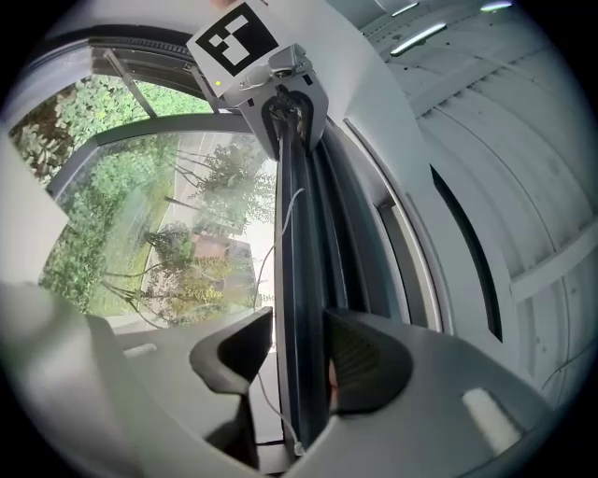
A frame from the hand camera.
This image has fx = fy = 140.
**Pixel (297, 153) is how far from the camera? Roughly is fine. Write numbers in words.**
one hundred sixty millimetres

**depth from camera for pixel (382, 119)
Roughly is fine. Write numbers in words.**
three hundred forty-three millimetres

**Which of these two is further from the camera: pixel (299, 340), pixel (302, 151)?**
pixel (302, 151)

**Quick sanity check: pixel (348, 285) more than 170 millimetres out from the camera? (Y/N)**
N

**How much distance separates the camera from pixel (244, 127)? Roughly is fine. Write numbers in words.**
three hundred twenty-six millimetres

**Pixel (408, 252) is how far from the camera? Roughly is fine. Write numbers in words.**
five hundred ninety-six millimetres

